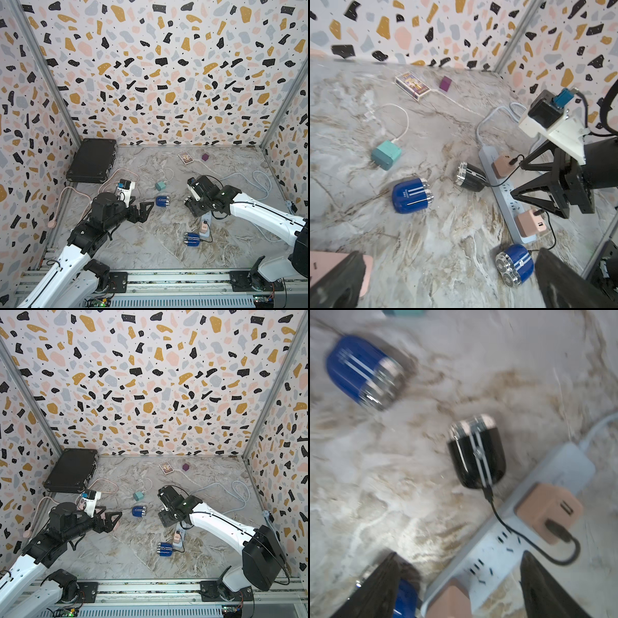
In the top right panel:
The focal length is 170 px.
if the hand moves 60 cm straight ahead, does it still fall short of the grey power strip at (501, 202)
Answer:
no
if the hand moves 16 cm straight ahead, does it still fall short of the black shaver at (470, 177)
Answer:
yes
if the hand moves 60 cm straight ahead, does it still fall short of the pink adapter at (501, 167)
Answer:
no
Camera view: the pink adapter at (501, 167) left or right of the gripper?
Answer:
right
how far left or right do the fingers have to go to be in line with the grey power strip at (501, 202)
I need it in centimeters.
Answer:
right by 11.7 cm
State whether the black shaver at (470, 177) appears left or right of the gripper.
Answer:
right
